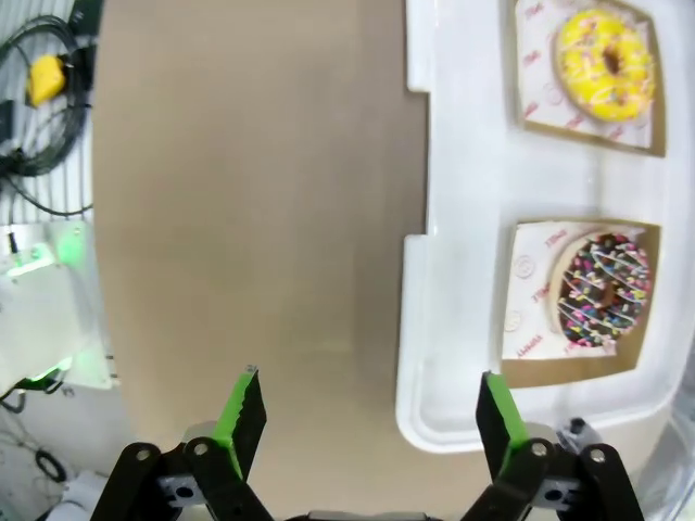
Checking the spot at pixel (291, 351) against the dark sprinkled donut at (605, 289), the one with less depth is the dark sprinkled donut at (605, 289).
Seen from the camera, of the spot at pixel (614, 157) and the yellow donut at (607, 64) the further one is the spot at pixel (614, 157).
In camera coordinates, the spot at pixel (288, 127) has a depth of 27.0cm.
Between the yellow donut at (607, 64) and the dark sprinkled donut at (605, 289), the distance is 17.2cm.
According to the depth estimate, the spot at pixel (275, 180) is 27.9cm from the camera.
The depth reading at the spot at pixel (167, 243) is 29.0cm.
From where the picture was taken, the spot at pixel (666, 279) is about 29.0cm away.
